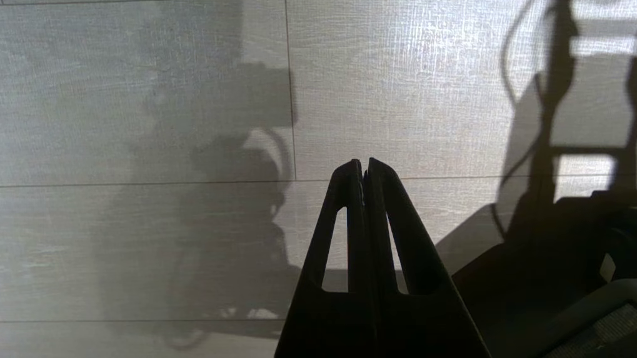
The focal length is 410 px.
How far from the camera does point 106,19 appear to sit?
417 millimetres

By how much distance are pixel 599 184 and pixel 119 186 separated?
55.0 centimetres

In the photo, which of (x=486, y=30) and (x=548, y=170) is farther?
(x=548, y=170)

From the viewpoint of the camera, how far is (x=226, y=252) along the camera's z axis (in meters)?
0.502

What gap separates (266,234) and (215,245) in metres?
0.066

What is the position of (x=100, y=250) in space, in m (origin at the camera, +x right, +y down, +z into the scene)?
(-0.272, 0.090, 0.513)

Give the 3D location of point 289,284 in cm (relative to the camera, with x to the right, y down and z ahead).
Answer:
(-3.5, 13.4, 51.6)

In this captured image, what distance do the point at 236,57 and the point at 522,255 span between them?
40.2 centimetres

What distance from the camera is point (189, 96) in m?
0.439

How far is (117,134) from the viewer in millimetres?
458

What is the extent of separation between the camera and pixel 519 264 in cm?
49.2

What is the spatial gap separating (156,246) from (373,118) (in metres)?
0.305

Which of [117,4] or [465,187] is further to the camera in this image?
[465,187]

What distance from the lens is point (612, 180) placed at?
0.450 m

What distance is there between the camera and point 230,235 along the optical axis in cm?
49.4

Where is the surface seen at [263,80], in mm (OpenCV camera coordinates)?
(-56, -102, 429)

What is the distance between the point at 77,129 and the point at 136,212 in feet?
0.368

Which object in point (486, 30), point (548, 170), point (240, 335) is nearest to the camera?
point (486, 30)

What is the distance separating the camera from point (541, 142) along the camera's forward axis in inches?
17.28

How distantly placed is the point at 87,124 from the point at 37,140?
2.62 inches

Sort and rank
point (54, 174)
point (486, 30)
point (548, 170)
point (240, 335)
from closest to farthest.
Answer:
point (486, 30)
point (548, 170)
point (54, 174)
point (240, 335)

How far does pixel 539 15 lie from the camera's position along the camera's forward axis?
39.5 cm
